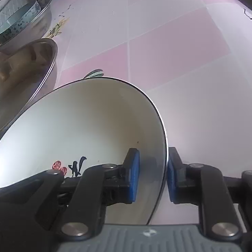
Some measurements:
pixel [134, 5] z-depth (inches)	14.0
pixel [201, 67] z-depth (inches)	8.4
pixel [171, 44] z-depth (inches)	10.0
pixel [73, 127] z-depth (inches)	8.2
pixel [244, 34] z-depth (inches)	8.3
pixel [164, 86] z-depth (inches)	8.7
